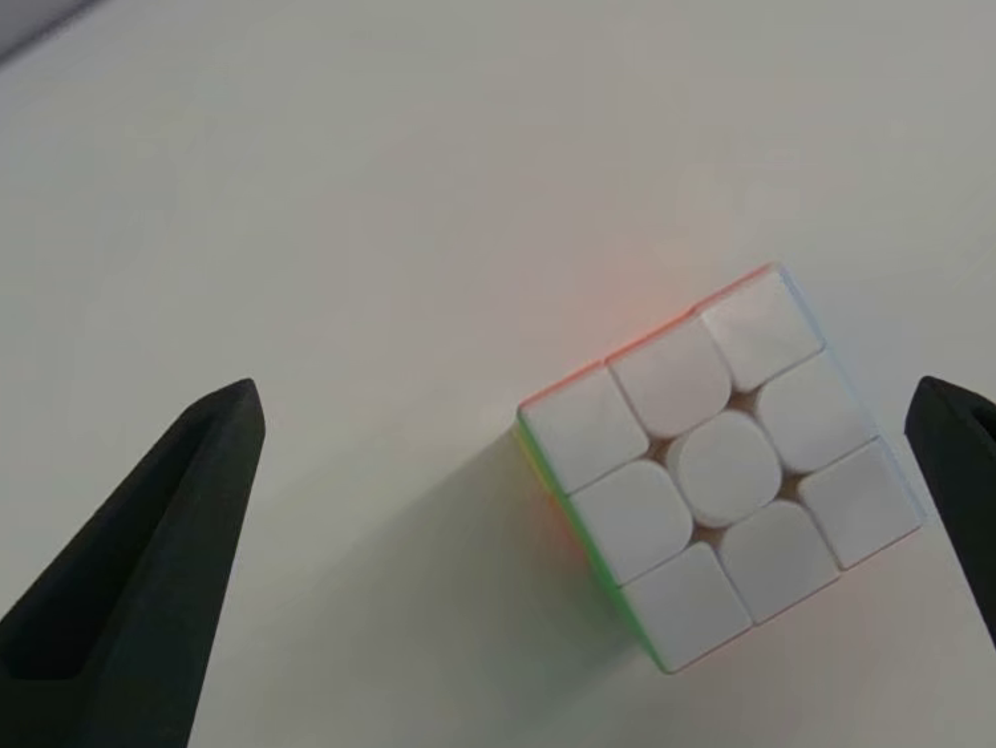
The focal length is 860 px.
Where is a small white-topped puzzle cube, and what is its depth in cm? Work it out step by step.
Position in the image: (719, 468)
Endpoints: (583, 546), (852, 394)
Size in the image = sqrt((852 - 583)^2 + (546 - 394)^2) = 309 px
Actual size: about 5.7 cm
Distance from the camera = focal length * actual size / size in the image = 860 * 5.7 / 309 = 15.9 cm
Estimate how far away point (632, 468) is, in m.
0.155
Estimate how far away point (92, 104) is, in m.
0.214
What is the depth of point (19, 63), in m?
0.214
